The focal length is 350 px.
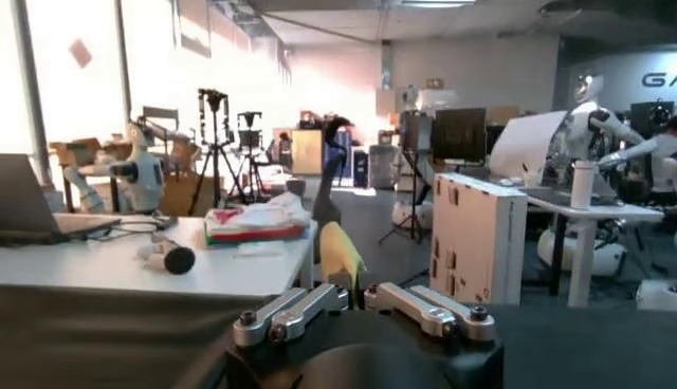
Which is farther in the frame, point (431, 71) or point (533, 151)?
point (431, 71)

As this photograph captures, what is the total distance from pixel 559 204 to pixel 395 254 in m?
1.85

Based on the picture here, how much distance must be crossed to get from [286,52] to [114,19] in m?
3.94

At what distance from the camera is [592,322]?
0.57 metres

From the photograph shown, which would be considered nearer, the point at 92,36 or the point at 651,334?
the point at 651,334

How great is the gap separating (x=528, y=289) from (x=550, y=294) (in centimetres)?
14.9

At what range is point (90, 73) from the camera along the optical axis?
12.637 feet

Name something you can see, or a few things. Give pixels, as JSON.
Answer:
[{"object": "shirt", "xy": [341, 256]}]

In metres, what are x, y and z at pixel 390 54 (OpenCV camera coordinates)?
(1.145, -3.099, 7.622)

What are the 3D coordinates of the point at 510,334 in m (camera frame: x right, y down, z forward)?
(0.271, 0.219, 0.545)

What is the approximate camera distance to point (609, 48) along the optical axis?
7.27m

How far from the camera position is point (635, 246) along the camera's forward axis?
10.366 feet

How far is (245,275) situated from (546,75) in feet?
28.53

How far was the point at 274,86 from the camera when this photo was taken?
7.68m

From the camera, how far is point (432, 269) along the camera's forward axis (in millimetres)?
1985

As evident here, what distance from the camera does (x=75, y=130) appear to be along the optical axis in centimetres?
367.6

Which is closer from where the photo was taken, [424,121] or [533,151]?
[533,151]

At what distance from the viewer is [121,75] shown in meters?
4.31
